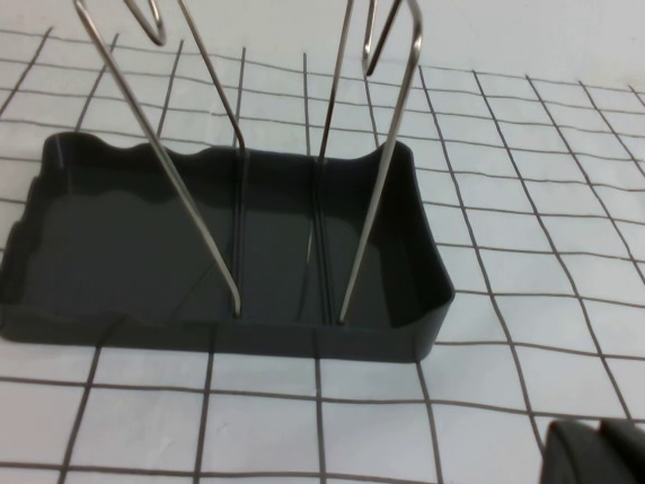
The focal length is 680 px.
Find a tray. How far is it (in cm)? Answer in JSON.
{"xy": [99, 249], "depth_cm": 35.1}
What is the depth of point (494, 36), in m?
0.556
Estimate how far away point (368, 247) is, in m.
0.388
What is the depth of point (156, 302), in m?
0.332
